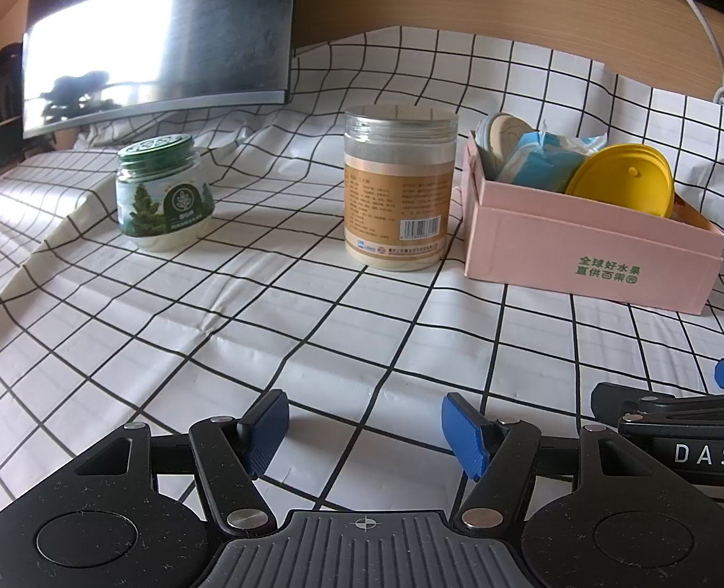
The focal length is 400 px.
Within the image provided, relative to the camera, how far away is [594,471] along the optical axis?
0.217 ft

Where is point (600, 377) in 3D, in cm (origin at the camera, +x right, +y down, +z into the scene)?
(12.3, 4.2, 17.5)

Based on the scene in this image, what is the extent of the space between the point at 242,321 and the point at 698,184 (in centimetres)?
46.7

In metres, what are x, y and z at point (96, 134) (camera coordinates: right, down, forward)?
(-0.451, -0.274, 0.525)

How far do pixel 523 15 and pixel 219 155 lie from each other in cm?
39.7

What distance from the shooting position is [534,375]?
0.179m

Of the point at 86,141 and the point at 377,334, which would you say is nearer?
the point at 377,334

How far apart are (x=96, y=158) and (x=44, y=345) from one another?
32.9 cm

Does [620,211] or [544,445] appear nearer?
[544,445]

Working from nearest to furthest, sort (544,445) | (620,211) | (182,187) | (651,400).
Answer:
(544,445)
(651,400)
(620,211)
(182,187)

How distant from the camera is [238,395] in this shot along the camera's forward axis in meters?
0.167

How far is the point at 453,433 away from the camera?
0.418 ft

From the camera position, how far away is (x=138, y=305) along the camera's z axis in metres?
0.221

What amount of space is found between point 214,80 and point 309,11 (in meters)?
0.170

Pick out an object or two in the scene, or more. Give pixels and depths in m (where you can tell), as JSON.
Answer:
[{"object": "green-lidded jar", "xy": [164, 192], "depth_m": 0.259}, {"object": "checked counter", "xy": [277, 318], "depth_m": 0.214}, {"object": "tall clear jar", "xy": [397, 190]}]

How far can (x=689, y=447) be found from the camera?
89mm

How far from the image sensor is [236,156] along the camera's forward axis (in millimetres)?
443

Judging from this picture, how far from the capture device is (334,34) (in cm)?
44.0
